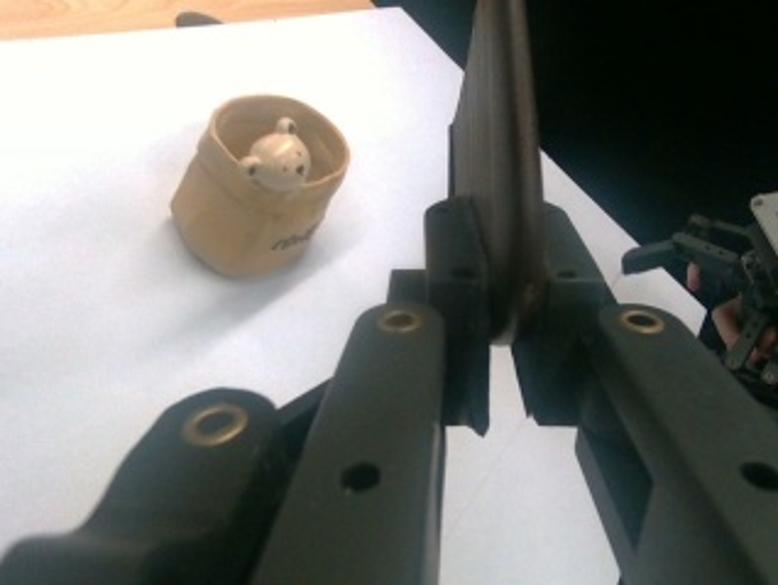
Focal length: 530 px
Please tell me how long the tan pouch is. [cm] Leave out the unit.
10.6
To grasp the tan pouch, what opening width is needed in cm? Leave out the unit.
7.2
